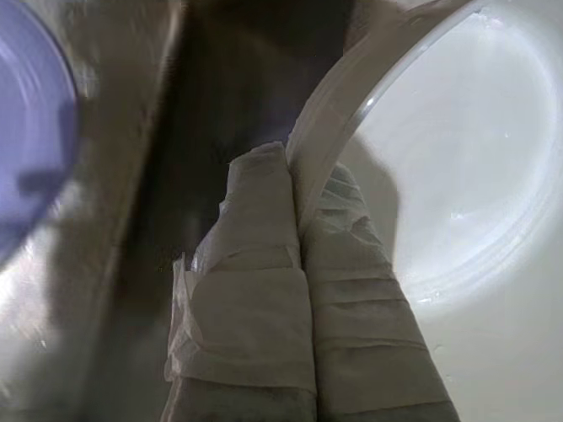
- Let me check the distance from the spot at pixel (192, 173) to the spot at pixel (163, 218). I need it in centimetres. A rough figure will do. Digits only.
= 4
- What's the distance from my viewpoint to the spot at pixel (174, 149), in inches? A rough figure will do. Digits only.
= 15
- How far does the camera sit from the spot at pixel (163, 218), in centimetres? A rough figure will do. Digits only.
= 38
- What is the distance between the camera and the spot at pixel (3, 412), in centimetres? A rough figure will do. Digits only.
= 36
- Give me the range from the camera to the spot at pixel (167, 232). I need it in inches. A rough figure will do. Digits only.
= 15
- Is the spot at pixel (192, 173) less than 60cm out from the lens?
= Yes
